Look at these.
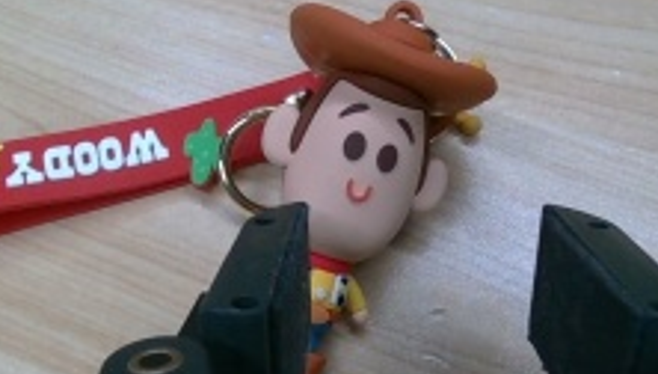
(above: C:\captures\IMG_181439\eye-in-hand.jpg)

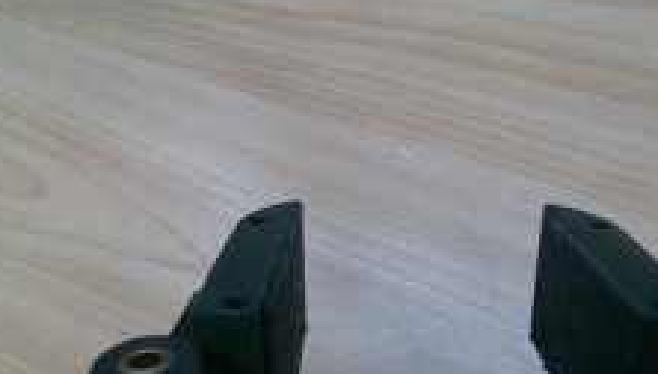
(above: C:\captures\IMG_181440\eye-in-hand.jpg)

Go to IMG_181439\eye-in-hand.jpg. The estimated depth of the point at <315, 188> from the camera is 0.10 m.
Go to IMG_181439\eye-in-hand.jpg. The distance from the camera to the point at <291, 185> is 0.10 m.
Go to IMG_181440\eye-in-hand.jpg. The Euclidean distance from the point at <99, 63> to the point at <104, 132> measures 0.03 m.
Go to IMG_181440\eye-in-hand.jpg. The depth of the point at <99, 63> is 0.18 m.
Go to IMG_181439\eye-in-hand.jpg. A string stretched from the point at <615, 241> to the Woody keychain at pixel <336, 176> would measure 0.04 m.
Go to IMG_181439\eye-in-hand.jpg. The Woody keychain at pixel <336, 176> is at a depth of 0.10 m.
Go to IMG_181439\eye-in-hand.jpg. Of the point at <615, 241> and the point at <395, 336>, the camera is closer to the point at <615, 241>.
